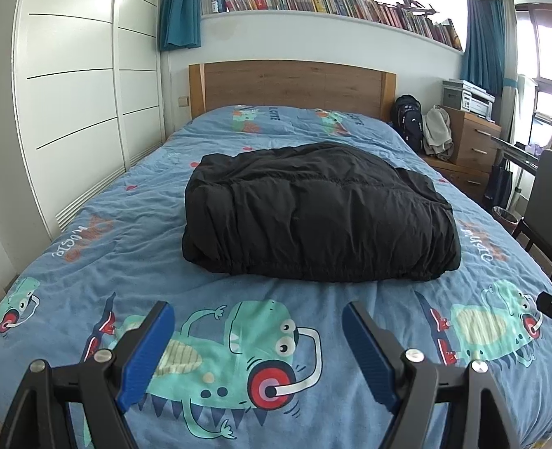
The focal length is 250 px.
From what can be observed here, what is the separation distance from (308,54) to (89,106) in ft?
4.96

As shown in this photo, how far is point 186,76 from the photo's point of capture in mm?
1678

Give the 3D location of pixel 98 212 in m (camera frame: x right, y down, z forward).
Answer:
(-0.522, -0.042, 0.616)

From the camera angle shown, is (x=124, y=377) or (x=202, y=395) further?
(x=202, y=395)

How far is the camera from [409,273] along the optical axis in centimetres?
39.5

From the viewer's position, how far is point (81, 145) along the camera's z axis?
898mm

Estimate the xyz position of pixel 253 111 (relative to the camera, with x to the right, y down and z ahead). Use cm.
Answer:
(-14.0, -76.1, 157.6)

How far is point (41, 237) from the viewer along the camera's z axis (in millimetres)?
706

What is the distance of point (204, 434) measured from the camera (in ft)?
0.68

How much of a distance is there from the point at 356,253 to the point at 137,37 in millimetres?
1861

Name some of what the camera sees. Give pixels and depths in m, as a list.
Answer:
- black puffy jacket [320,213]: 0.392 m
- blue quilt [106,254]: 0.469 m
- wooden headboard [292,83]: 1.663 m

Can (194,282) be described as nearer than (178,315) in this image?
No

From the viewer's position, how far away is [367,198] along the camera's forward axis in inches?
16.11

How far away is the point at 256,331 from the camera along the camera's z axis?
1.107 ft

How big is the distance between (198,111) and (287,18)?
3.342ft

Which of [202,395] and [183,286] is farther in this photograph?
[183,286]

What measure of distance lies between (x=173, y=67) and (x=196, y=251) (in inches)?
75.22

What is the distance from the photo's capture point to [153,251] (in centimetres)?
48.2
